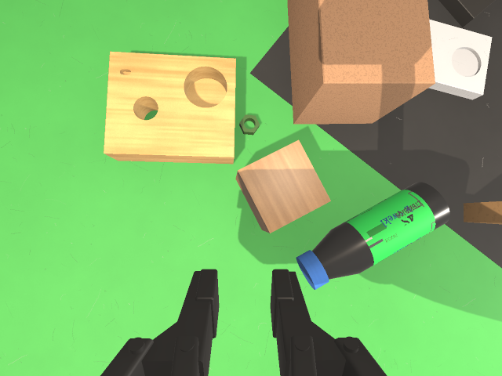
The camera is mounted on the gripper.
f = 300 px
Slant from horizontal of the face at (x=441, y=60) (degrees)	0
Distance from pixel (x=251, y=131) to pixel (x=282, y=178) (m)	0.07
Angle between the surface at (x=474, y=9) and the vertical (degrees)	90
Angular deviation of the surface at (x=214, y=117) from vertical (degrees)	90
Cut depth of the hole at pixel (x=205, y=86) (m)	0.02
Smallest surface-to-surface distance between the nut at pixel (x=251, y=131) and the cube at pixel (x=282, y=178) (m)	0.03
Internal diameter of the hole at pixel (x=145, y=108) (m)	0.02
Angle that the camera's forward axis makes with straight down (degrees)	7
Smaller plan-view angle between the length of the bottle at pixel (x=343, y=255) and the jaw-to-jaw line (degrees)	28
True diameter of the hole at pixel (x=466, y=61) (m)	0.03
